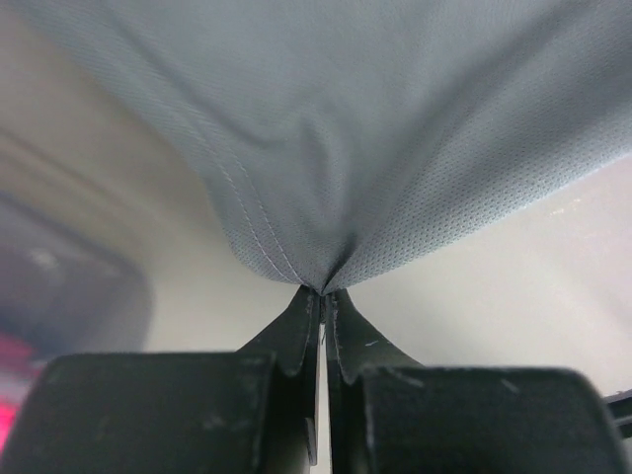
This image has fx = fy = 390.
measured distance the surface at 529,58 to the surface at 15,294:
27.1 centimeters
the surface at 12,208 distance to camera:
17.3 centimeters
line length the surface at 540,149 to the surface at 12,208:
22.1 centimeters
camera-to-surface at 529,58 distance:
12.7 centimeters
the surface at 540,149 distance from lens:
13.2 centimeters
